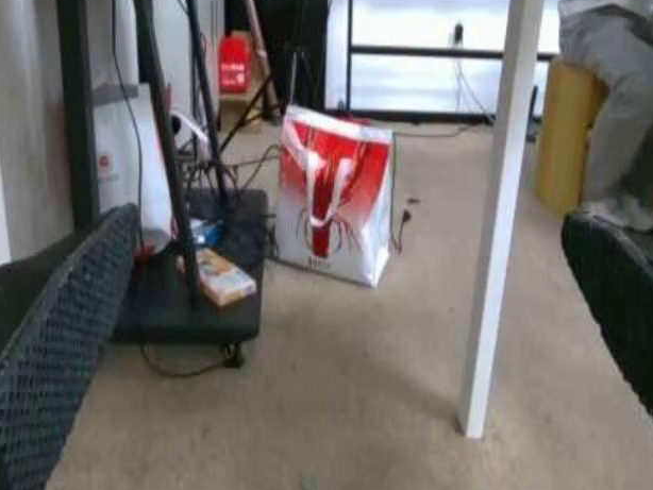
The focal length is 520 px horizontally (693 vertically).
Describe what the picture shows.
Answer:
A red and white bag with a lobster print stands on a beige floor beside a black wheeled stand with cables and small items on its base, with a white post to the right and dark textured gripper fingers at the sides.
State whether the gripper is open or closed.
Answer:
The gripper is open.
The black wheeled stand @ x=189, y=303 — depth?
Answer:
Looks like 1.05 m.
Which is nearer to us in this shot, pixel x=252, y=61 or the red-and-white lobster-print bag @ x=335, y=191?
Answer:
It's the red-and-white lobster-print bag @ x=335, y=191.
Along the viewing direction, how far away is pixel x=11, y=306?
Answer:
Estimated at 0.08 m.
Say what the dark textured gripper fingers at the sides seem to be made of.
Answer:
Black rubber or plastic
